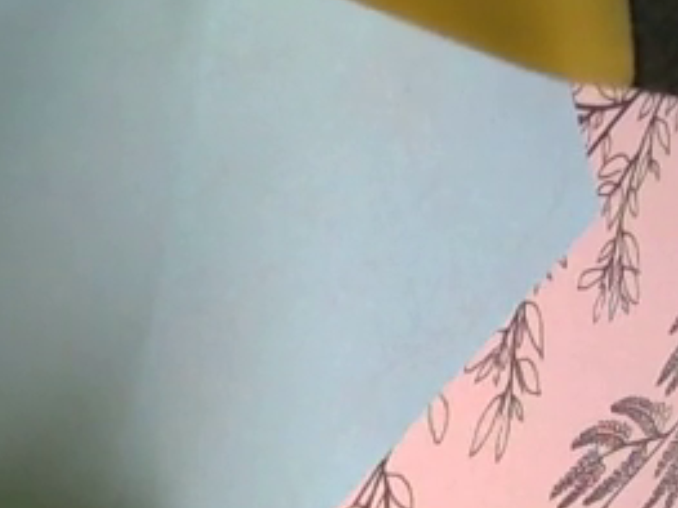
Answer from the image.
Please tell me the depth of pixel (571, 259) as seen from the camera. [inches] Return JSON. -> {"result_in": 5.2}
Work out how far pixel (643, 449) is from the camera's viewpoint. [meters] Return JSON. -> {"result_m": 0.157}
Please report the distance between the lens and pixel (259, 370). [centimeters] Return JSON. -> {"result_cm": 9.7}
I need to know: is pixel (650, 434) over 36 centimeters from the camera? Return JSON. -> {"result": false}
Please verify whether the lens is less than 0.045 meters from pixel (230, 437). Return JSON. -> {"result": false}
